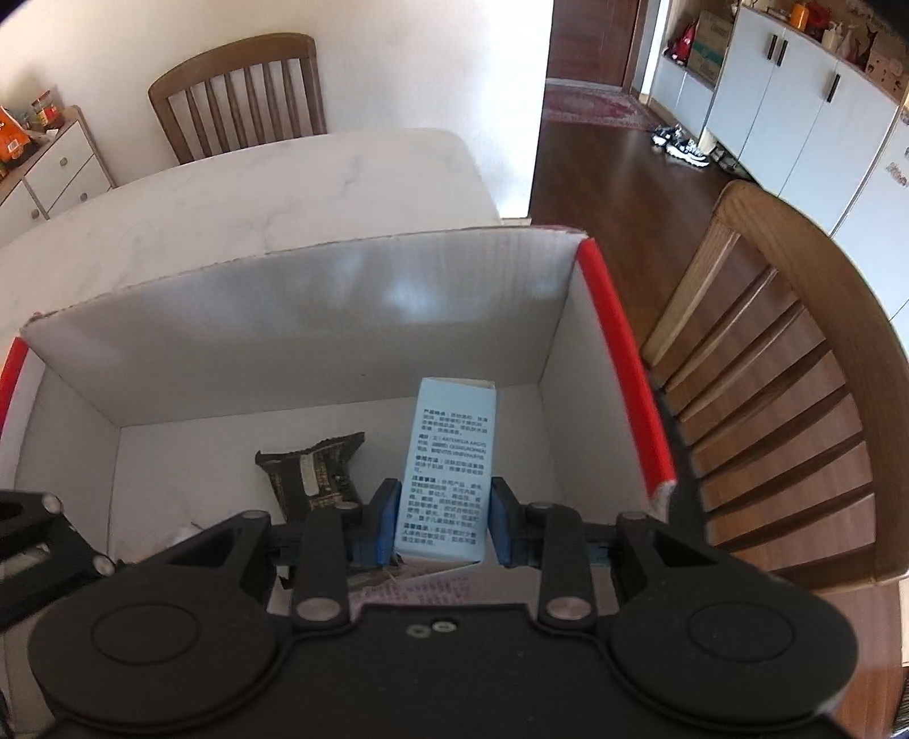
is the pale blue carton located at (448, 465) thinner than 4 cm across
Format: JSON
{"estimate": true}
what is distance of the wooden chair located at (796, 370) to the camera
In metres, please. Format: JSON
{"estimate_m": 0.360}
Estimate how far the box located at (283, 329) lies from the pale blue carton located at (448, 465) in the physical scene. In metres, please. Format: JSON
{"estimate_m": 0.094}
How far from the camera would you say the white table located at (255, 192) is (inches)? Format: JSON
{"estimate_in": 13.5}
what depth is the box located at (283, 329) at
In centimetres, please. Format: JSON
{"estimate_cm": 17.3}
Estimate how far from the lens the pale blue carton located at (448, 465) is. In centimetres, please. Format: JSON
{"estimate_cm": 13.8}
